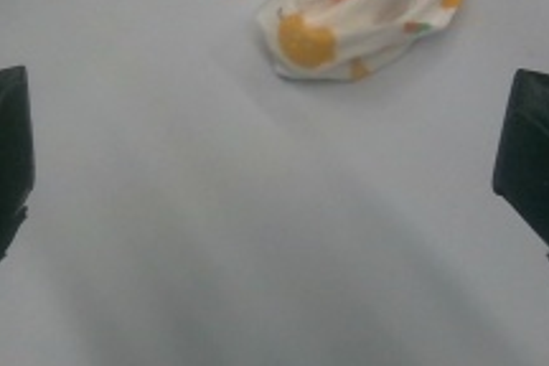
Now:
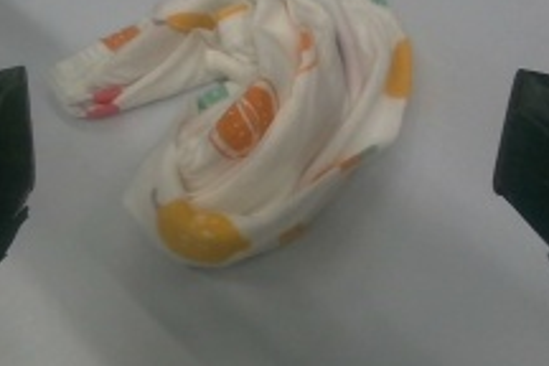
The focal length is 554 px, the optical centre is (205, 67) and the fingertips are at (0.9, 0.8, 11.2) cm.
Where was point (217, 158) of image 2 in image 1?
out of view
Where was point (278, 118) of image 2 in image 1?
out of view
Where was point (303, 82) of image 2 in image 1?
out of view
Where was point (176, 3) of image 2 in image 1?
out of view
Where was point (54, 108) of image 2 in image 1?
out of view
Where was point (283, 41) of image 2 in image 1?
out of view
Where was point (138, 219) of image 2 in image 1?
[264, 28]
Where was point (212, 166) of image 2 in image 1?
[321, 0]
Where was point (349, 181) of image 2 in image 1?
[404, 56]
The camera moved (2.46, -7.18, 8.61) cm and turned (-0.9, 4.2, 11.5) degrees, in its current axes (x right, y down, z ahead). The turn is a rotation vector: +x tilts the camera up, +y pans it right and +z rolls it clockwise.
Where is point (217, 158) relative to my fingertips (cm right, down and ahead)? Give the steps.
Same point in image 1: out of view, so can't triangulate
Estimated depth ~ 16.7 cm
Right of the camera = (x - centre x) * depth / focal length = (217 - 205) * 16.7 / 554 = 0.4 cm
Down from the camera = (y - centre y) * depth / focal length = (158 - 67) * 16.7 / 554 = 2.7 cm
Offset = (right, down, depth) - fingertips = (0.4, 2.7, 16.7) - (0.9, 0.8, 11.2) = (-0.5, 1.9, 5.5) cm
Is that point where the fingertips would close? no
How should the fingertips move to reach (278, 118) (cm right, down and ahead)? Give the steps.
Same point in image 1: out of view, so can't triangulate
Estimated depth ~ 17.3 cm
Right of the camera = (x - centre x) * depth / focal length = (278 - 205) * 17.3 / 554 = 2.3 cm
Down from the camera = (y - centre y) * depth / focal length = (118 - 67) * 17.3 / 554 = 1.6 cm
Offset = (right, down, depth) - fingertips = (2.3, 1.6, 17.3) - (0.9, 0.8, 11.2) = (1.4, 0.8, 6.1) cm
Is that point where the fingertips would close? no
